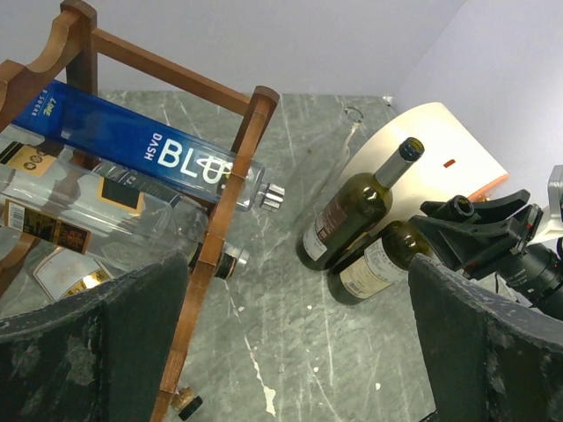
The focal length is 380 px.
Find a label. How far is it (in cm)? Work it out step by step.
Position in the image: (374, 272)
Opposite edges: (359, 258), (383, 288)
Apparent size = √((383 - 359)² + (288 - 258)²) = 38 px
True size ≈ 5.8 cm
Depth = focal length × true size / apparent size = 380 × 5.8 / 38 = 58.0 cm
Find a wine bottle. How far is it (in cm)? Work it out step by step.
Position in the image: (358, 207)
Opposite edges: (343, 185), (379, 220)
Apparent size = √((379 - 343)² + (220 - 185)²) = 50 px
True size ≈ 6.9 cm
Depth = focal length × true size / apparent size = 380 × 6.9 / 50 = 52.4 cm
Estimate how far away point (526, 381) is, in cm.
6.7
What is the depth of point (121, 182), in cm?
40.8
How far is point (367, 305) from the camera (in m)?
0.658
